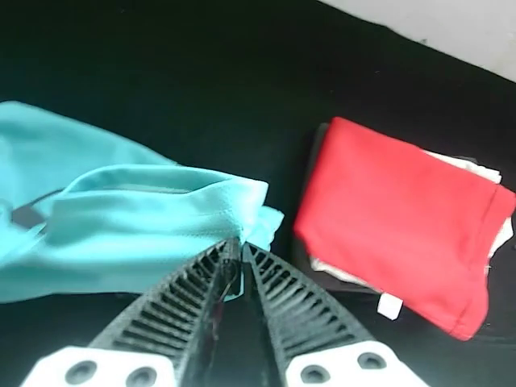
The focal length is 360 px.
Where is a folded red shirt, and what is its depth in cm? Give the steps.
Location: (395, 218)
Opposite edges: (302, 197), (489, 259)
Size in pixels = sqrt((489 - 302)^2 + (259 - 197)^2) = 197 px
Actual size: about 17.0 cm
Distance from the camera = focal length * actual size / size in pixels = 360 * 17.0 / 197 = 31.1 cm
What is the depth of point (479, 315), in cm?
28.7
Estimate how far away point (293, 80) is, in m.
0.380
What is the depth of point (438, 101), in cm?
41.0
